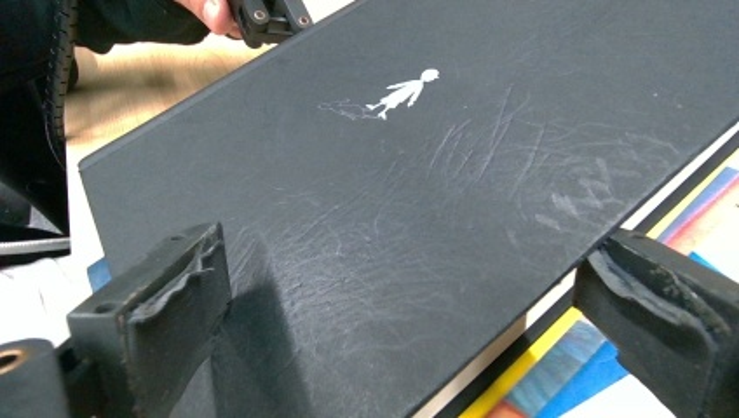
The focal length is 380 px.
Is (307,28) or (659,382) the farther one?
(307,28)

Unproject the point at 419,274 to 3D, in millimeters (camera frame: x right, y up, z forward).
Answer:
(11, -15, 86)

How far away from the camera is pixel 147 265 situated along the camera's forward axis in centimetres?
7.0

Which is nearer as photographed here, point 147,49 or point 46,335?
point 46,335

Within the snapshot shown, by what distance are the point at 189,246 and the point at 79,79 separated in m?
0.39

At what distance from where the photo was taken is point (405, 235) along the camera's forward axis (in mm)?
92

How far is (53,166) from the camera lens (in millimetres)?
412

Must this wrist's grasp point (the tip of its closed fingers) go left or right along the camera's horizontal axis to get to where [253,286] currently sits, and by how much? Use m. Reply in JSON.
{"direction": "left", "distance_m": 0.037}

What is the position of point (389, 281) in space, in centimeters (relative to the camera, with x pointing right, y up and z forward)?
(0.5, -1.6, 8.6)

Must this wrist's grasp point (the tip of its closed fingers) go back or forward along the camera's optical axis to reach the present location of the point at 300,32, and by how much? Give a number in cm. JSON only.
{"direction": "forward", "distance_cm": 8.1}

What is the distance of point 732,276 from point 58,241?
0.49m

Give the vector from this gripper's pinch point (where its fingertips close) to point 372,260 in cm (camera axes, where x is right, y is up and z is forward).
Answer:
(-0.8, -0.6, -2.2)

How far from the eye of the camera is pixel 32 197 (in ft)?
1.41

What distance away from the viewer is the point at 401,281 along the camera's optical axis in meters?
0.09

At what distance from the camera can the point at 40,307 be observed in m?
0.24

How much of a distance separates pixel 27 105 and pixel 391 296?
45.1cm

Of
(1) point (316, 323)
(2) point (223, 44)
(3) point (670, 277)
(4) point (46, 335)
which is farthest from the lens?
(2) point (223, 44)

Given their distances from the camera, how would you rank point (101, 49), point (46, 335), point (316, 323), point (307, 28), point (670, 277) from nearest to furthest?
point (670, 277) < point (316, 323) < point (307, 28) < point (46, 335) < point (101, 49)

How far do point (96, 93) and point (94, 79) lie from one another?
0.95 inches

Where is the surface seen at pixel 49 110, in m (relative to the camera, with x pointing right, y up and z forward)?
(-0.256, 0.079, 0.301)

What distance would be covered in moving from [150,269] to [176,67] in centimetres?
34.3

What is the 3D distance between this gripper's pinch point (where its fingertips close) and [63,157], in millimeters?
332

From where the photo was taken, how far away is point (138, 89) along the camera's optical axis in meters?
0.34

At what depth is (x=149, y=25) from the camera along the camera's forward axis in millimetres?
256

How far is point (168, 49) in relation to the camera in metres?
0.37
